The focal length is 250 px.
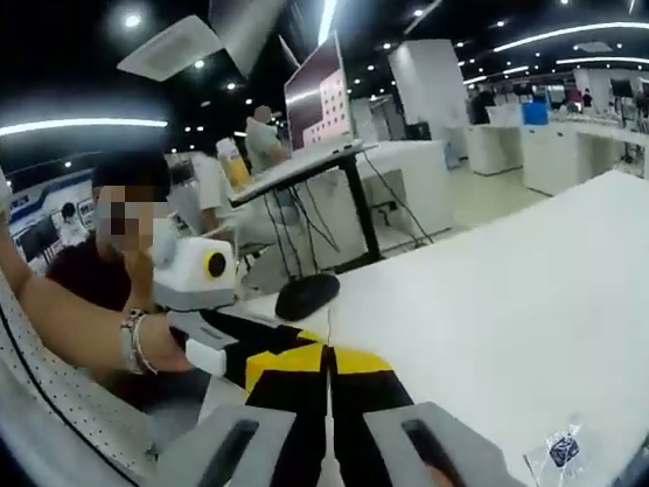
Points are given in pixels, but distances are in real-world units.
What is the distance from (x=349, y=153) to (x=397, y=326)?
31.6 centimetres

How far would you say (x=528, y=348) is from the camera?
0.164m

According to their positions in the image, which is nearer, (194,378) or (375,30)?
(194,378)

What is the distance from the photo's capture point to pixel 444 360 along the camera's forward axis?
19.7 centimetres

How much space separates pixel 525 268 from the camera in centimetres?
25.4

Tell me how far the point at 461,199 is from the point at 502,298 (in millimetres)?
2651

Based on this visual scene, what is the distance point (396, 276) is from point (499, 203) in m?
2.449

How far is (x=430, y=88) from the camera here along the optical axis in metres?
3.363

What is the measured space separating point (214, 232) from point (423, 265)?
135.3 centimetres

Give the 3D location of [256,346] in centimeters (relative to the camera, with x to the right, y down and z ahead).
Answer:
(-5.1, 7.7, 16.9)

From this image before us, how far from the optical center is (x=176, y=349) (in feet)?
0.659

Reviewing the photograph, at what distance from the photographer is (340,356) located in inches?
4.09

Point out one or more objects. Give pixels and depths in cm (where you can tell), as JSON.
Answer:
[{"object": "white table", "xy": [535, 303], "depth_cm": 20.2}, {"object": "small clear packet", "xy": [560, 449]}, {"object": "monitor", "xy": [319, 92], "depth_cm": 48.5}]

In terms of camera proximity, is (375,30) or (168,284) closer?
(168,284)

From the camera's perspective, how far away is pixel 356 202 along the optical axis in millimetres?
708

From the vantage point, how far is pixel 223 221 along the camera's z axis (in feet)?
4.674

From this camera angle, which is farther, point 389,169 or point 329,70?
point 389,169

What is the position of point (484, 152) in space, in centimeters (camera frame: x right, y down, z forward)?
(208.1, -117.7, 256.0)
